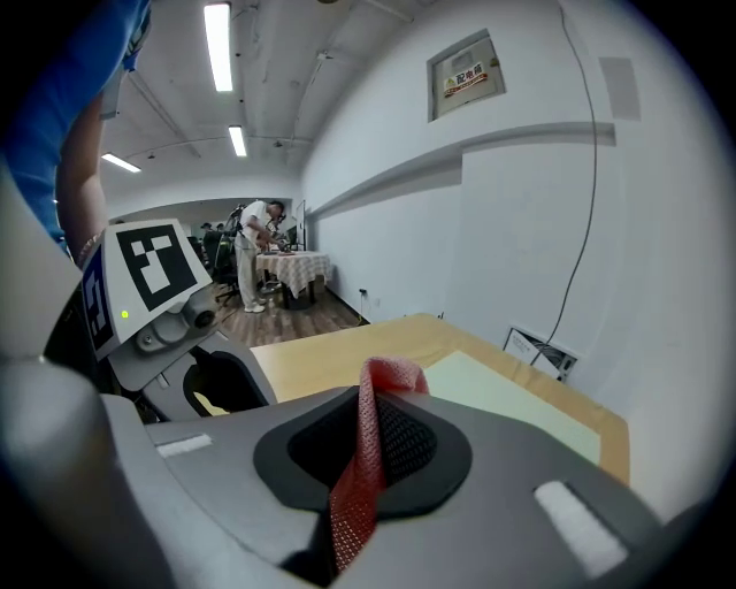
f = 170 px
Judging by eye, the point at column 253, row 153 is 3.17 meters from the camera.
Judging by eye, the point at column 247, row 274 is 2.16 meters from the camera.
Judging by eye, the point at column 321, row 227 is 3.02 meters from the camera.
Judging by eye, the point at column 220, row 308 is 2.17 meters from the camera.
Judging by eye, the point at column 468, row 169 is 0.63 meters from the camera.
Judging by eye, the point at column 282, row 181 is 3.91 meters from the camera.
The camera sees the point at column 320, row 207 at a depth of 2.58 meters.
The distance from the point at column 247, row 274 to the point at column 220, row 308 is 0.73 meters.
